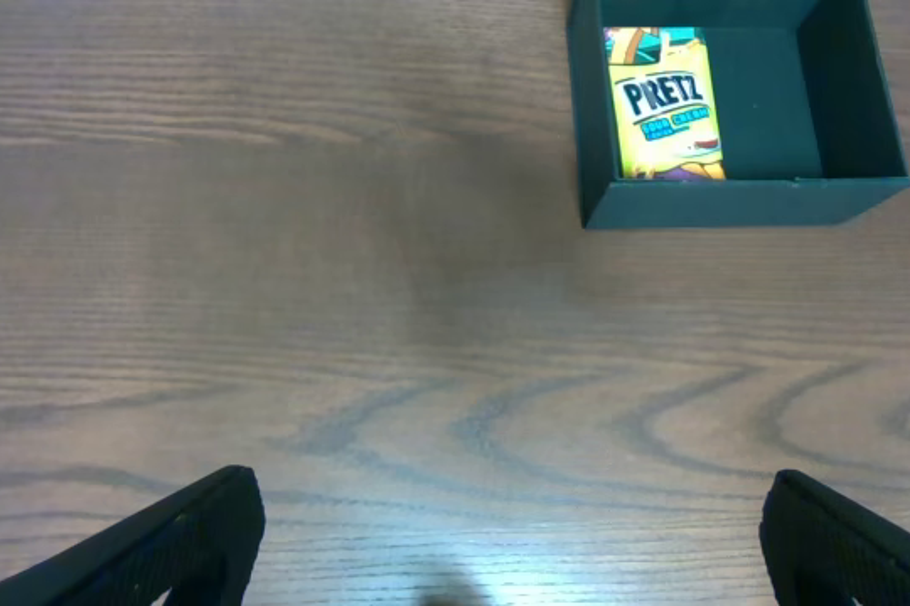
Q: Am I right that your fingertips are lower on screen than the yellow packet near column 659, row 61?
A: Yes.
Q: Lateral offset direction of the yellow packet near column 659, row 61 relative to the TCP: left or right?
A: Right, I think.
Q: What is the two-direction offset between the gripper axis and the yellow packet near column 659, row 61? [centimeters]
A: Move 11.3 centimeters right and 5.6 centimeters up.
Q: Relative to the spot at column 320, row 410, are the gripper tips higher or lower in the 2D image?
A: The gripper tips are lower in the 2D image.
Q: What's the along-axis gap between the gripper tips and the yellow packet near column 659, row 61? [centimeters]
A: 37.2 centimeters from the fingertips.
